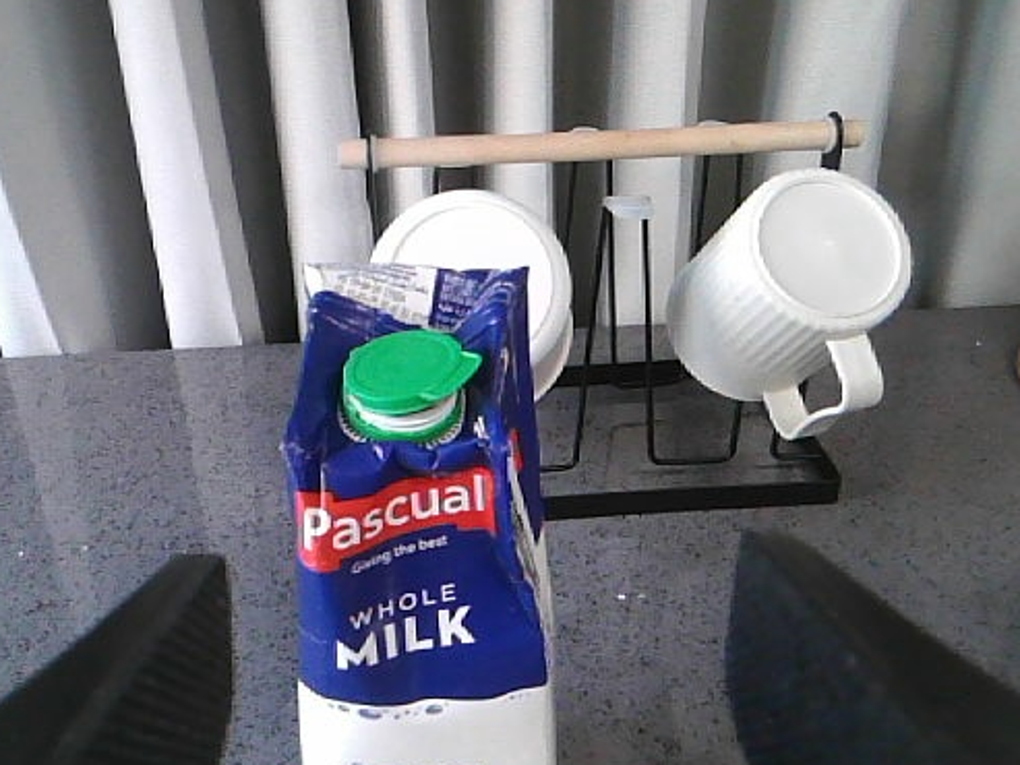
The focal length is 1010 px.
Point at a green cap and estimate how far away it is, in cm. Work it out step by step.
Pixel: (404, 373)
Endpoints: (344, 384), (464, 384)
Size in pixels = 464 - 344 = 120 px
True size ≈ 3.0 cm
Depth = focal length * true size / size in pixels = 1010 * 3.0 / 120 = 25.2 cm
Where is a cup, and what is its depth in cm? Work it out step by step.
Pixel: (807, 265)
Endpoints: (725, 393), (892, 213)
Size in pixels = sqrt((892 - 725)^2 + (393 - 213)^2) = 246 px
True size ≈ 11.1 cm
Depth = focal length * true size / size in pixels = 1010 * 11.1 / 246 = 45.6 cm
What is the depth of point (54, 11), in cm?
57.6
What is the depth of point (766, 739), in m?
0.103
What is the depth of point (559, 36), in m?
0.601
